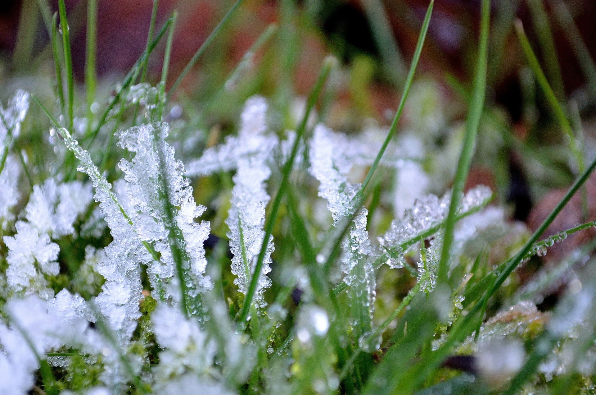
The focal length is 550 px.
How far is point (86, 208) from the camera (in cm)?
8.3
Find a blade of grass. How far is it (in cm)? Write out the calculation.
Pixel: (284, 184)
Opposite edges: (241, 322), (327, 57)
Span in the image = sqrt((327 - 241)^2 + (322 - 57)^2) = 279 px
Physical span: about 3.3 cm
Depth = focal length * physical span / span in the image = 550 * 3.3 / 279 = 6.5 cm
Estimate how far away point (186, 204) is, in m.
0.070
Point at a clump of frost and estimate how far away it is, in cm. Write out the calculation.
Pixel: (246, 191)
Opposite edges: (246, 103), (258, 305)
Span in the image = sqrt((258 - 246)^2 + (305 - 103)^2) = 202 px
Physical span: about 3.1 cm
Depth = focal length * physical span / span in the image = 550 * 3.1 / 202 = 8.4 cm
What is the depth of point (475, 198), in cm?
8.3
